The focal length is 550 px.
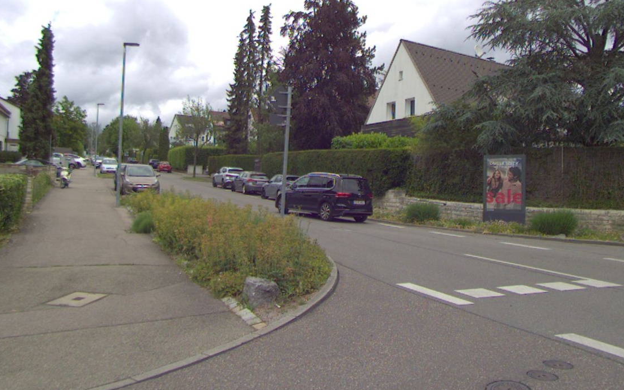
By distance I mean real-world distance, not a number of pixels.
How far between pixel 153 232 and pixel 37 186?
14435 millimetres

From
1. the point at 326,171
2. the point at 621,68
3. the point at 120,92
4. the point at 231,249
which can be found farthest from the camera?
the point at 326,171

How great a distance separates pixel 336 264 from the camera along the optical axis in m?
9.88

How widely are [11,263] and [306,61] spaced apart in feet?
163

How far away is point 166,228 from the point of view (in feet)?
36.1

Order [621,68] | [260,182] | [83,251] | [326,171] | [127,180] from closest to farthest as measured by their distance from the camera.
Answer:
[83,251] → [621,68] → [127,180] → [326,171] → [260,182]

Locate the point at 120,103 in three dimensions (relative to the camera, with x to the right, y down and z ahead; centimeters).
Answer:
(-734, -336, 2076)

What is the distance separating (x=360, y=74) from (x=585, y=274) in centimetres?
4655

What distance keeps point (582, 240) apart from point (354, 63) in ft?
149

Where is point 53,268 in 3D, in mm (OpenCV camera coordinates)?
(-4059, 1107, 8601)

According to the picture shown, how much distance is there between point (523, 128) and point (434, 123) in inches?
163

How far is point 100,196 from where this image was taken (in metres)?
23.8

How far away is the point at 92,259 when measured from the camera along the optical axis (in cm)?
954

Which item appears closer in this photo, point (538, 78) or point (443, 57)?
point (538, 78)

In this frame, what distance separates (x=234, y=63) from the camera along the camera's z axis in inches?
2435

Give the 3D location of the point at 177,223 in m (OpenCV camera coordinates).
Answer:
(-2.69, 0.54, 10.98)

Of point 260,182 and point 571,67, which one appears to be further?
point 260,182

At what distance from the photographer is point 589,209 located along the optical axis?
825 inches

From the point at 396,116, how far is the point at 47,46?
33.8 m

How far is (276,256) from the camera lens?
7822 mm

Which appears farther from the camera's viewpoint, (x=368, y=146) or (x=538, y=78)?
(x=368, y=146)

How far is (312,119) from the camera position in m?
54.3

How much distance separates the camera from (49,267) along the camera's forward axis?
8654 millimetres
